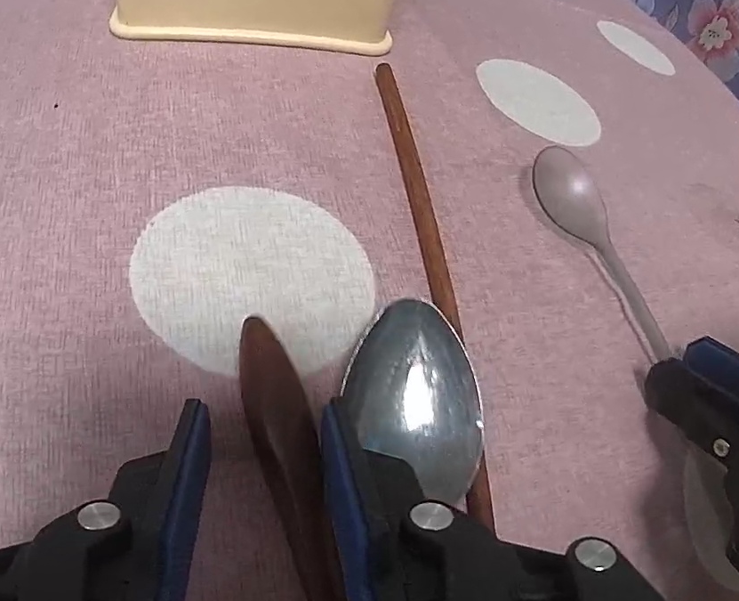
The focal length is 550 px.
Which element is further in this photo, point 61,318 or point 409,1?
point 409,1

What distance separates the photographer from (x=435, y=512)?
81 mm

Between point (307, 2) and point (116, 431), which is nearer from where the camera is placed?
point (116, 431)

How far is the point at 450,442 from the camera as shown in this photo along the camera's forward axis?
0.123 m

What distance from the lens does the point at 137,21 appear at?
20.4cm

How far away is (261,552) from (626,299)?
15.6 centimetres

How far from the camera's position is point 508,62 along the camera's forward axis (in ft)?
0.891

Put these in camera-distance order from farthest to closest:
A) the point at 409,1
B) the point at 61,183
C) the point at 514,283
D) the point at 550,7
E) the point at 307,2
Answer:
1. the point at 550,7
2. the point at 409,1
3. the point at 307,2
4. the point at 514,283
5. the point at 61,183

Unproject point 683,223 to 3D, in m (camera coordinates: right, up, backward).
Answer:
(0.157, 0.035, -0.235)

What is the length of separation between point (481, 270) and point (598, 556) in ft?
0.393

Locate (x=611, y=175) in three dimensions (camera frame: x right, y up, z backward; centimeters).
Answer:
(11.7, 5.6, -23.7)

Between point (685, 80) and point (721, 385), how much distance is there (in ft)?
1.007

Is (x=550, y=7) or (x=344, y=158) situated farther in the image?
(x=550, y=7)

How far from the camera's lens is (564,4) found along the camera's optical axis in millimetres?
363

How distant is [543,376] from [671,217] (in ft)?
0.433

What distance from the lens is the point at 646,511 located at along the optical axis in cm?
14.6

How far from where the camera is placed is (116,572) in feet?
0.202

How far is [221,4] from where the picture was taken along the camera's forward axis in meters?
0.206

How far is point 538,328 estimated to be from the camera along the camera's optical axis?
173 millimetres

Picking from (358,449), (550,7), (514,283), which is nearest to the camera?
(358,449)

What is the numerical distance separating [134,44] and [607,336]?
22.6 cm

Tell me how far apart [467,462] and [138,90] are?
178mm

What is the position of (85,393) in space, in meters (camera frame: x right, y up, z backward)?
(-0.070, -0.024, -0.122)
